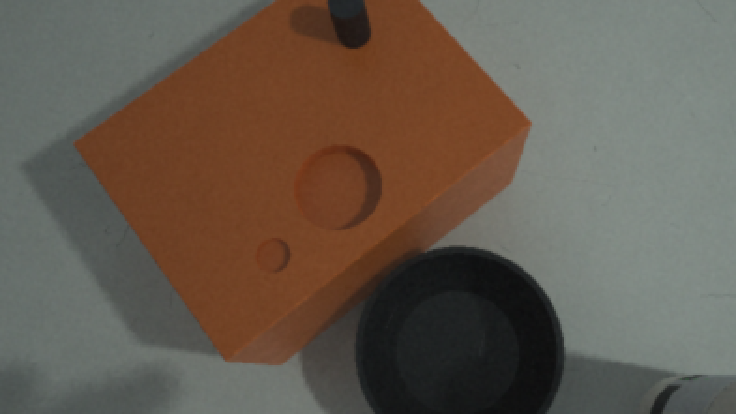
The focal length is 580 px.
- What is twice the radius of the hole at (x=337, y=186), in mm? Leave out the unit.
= 30
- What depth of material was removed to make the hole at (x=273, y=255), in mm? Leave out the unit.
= 3
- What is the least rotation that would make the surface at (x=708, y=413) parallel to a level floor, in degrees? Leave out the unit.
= 90
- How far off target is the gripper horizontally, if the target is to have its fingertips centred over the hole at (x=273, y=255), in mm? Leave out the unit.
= 79
